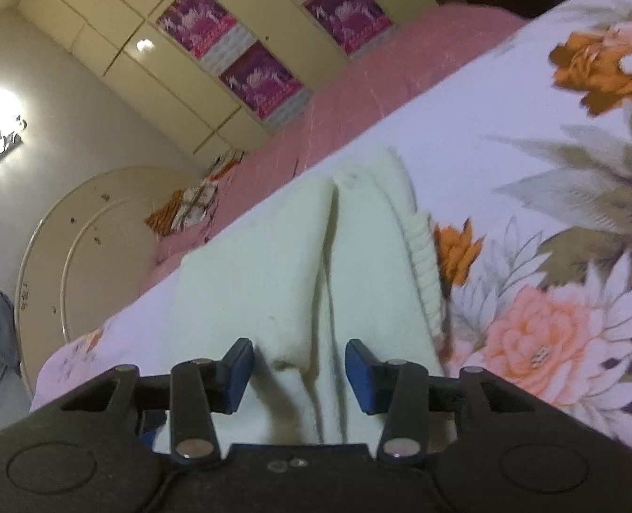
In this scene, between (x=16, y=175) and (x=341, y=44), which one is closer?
(x=16, y=175)

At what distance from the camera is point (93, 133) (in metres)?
1.738

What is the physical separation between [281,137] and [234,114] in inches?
27.85

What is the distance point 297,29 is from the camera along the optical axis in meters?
1.900

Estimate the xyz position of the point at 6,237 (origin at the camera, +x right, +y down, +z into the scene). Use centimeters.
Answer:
(-133.4, -9.5, 109.3)

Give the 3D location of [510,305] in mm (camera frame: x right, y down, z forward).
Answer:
(86, 21, 138)

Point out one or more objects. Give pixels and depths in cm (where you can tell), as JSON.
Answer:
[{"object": "round headboard", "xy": [86, 247], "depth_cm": 137.9}, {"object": "garment", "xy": [251, 265]}, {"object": "ribbed hem", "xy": [423, 251], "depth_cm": 15.7}]

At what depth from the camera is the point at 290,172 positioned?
1.304 m

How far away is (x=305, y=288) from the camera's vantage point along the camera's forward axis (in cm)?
16.3

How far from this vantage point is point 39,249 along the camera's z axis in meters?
1.169

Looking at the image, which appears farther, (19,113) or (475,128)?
(19,113)

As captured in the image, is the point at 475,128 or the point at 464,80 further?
the point at 464,80

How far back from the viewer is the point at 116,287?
142.1cm

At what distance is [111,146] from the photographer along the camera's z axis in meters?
1.823

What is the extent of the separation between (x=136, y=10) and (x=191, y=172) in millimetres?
1253

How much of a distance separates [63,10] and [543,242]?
2.897m

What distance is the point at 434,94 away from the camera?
11.37 inches

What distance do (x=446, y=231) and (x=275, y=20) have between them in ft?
7.359
